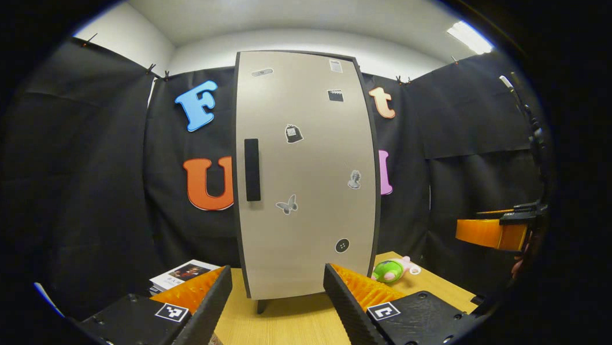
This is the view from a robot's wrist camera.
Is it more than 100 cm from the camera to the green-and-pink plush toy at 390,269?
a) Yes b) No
b)
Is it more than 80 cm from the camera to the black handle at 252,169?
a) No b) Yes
a)
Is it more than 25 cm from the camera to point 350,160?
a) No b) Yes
b)
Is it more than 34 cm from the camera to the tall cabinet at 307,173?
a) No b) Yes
b)
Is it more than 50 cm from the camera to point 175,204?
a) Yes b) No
a)
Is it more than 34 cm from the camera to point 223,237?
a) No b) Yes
b)
